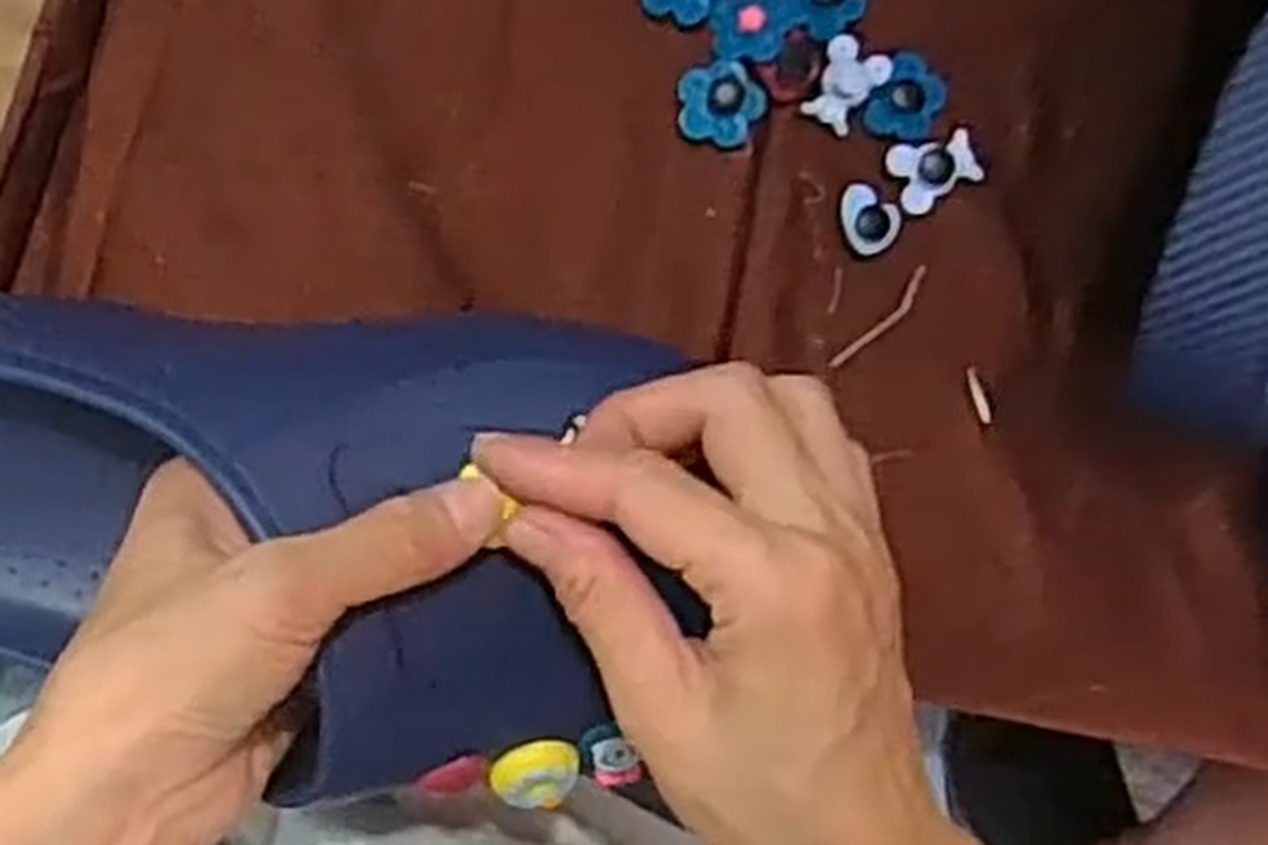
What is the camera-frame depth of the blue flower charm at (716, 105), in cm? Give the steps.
Edges: (721, 59), (721, 152)
Real size parallel to the image plane ≈ 2.7 cm
Apparent size = 152 − 59 = 93 px
Focal length ≈ 1420 px
Distance from the camera = focal length × real size / apparent size = 1420 × 2.7 / 93 = 41.2 cm
